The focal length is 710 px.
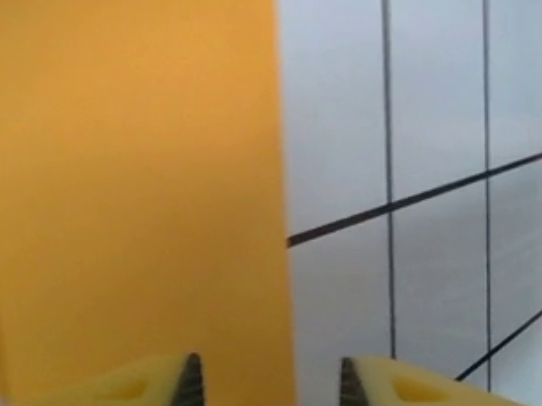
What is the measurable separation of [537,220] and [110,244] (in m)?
0.323

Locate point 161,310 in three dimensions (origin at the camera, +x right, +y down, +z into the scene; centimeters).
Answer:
(-3.2, 3.1, 21.1)

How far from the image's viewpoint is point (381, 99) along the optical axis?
0.958 feet

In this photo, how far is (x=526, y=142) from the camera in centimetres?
42.0

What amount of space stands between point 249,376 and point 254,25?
11.6cm

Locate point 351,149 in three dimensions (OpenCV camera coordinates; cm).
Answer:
(3.2, -2.1, 27.9)

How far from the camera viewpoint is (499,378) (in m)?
0.413

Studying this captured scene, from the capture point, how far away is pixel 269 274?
24.6 centimetres

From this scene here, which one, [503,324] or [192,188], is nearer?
[192,188]

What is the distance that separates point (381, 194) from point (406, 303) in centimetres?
5.6

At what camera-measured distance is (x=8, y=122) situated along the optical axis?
16.6 cm

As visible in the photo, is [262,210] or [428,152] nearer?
[262,210]

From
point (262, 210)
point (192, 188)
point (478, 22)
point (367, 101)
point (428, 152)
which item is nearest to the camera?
point (192, 188)

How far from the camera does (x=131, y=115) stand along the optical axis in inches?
7.66

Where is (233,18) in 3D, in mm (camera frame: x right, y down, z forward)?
(-12, -59, 220)

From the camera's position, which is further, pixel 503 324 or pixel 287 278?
pixel 503 324

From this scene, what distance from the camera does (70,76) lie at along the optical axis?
0.585 ft

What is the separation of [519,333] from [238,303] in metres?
0.255

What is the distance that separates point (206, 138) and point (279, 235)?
5.0 centimetres

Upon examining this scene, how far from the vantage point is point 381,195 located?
29.9 cm

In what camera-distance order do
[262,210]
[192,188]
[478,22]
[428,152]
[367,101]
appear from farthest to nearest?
1. [478,22]
2. [428,152]
3. [367,101]
4. [262,210]
5. [192,188]

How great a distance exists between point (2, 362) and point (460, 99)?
0.251 metres

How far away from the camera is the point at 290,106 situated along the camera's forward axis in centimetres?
24.8
